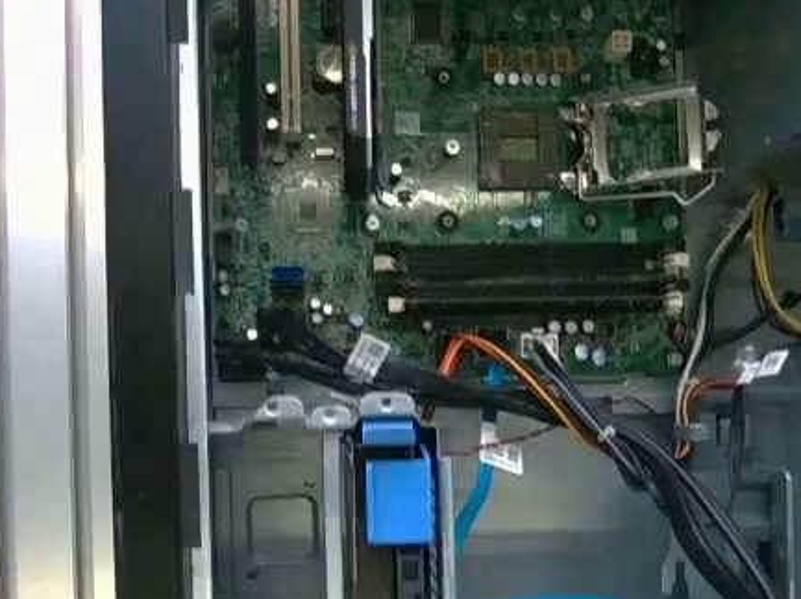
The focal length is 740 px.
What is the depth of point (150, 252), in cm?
21.3
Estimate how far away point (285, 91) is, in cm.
36.0
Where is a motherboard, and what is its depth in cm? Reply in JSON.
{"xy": [461, 141], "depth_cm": 37.8}
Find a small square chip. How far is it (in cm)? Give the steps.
Position in the image: (520, 158)
Endpoints: (480, 149), (561, 149)
Size in pixels = 561 − 480 = 81 px
Actual size ≈ 4.2 cm
Depth = focal length × actual size / size in pixels = 740 × 4.2 / 81 = 38.4 cm
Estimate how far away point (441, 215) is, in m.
0.376
